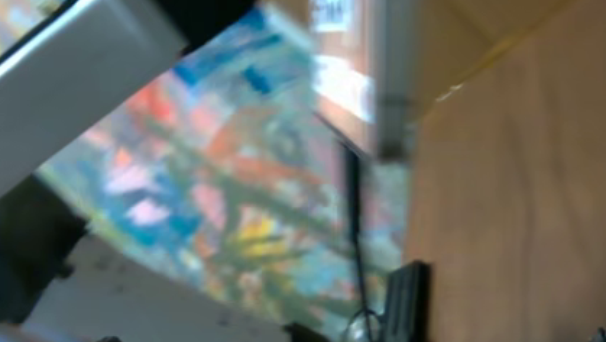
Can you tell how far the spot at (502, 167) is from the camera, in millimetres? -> 564
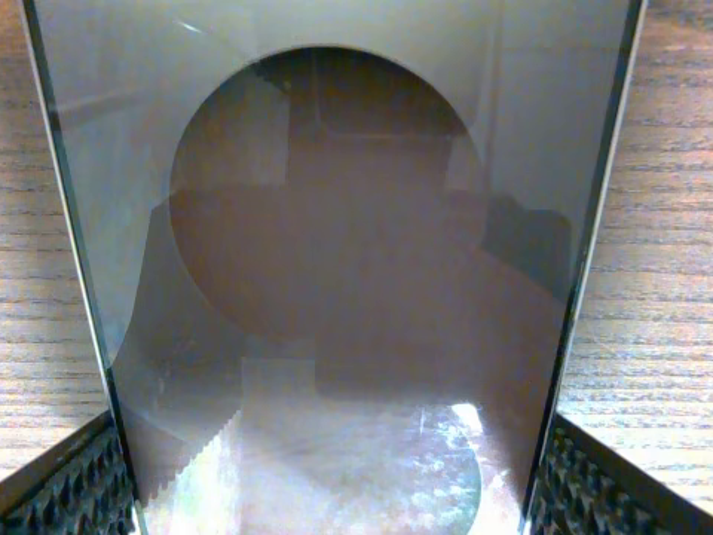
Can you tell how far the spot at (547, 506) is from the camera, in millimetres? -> 91
